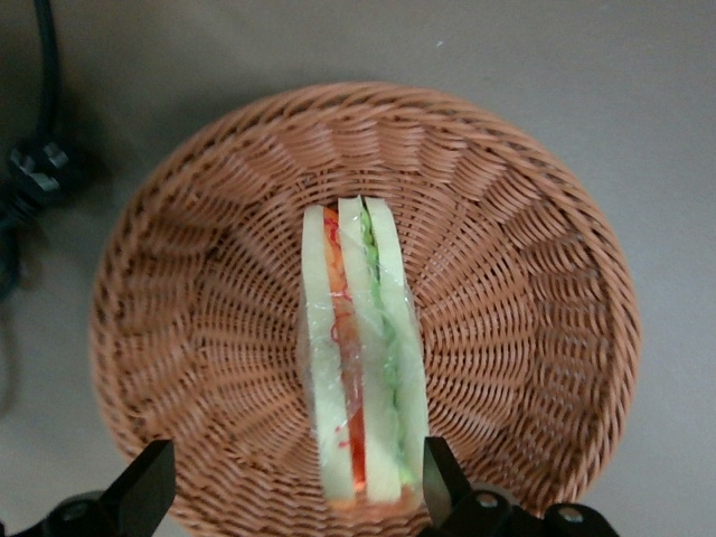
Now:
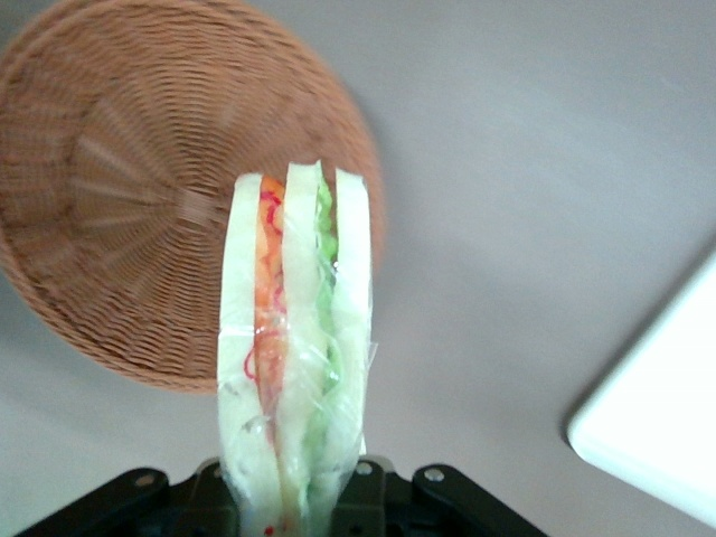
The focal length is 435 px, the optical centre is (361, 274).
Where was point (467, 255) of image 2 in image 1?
[654, 455]
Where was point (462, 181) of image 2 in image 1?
[677, 374]
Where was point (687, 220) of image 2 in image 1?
out of view
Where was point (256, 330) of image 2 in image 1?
moved
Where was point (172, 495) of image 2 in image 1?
on the gripper
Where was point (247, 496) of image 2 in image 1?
on the gripper
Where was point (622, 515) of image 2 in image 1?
out of view
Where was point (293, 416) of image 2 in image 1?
moved
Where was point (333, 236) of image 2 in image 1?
moved
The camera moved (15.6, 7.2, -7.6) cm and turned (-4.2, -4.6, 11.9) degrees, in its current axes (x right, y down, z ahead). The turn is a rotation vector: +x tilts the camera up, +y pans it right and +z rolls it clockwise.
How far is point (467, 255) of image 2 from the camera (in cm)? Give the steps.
Same point in image 1: (654, 455)
Lens distortion: small
Corrected for the turn = (654, 455) rotated by (4.2, 4.6, -11.9) degrees = (730, 359)
Parallax in x = 730 - 467 = 263 px
Pixels from centre = 730 - 361 = 369 px
Depth = (focal length · move right - pixels from centre · move ahead) / parallax = (435 · 15.6 - 369 · (-7.6)) / 263 = (6786 - (-2804.4)) / 263 = 9590.4 / 263 = 36.5 cm
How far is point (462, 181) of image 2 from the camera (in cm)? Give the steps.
Same point in image 1: (677, 374)
Lens distortion: small
Corrected for the turn = (677, 374) rotated by (4.2, 4.6, -11.9) degrees = (742, 272)
Parallax in x = 742 - 462 = 280 px
Pixels from centre = 742 - 361 = 381 px
Depth = (focal length · move right - pixels from centre · move ahead) / parallax = (435 · 15.6 - 381 · (-7.6)) / 280 = (6786 - (-2895.6)) / 280 = 9681.6 / 280 = 34.6 cm
